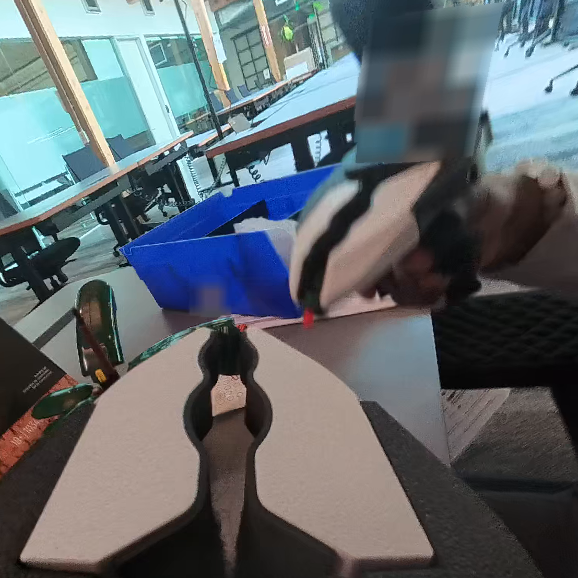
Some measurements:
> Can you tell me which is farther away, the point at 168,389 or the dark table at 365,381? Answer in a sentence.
Of the two, the point at 168,389 and the dark table at 365,381, the farther is the dark table at 365,381.
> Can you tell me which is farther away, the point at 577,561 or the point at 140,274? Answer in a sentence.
Of the two, the point at 577,561 and the point at 140,274, the farther is the point at 140,274.
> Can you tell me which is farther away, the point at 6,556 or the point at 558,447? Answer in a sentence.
Of the two, the point at 6,556 and the point at 558,447, the farther is the point at 558,447.
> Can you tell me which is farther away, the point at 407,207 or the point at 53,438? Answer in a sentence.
Of the two, the point at 407,207 and the point at 53,438, the farther is the point at 407,207.
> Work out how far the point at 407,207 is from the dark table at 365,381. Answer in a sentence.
Going straight from the point at 407,207 to the dark table at 365,381 covers 0.171 m.
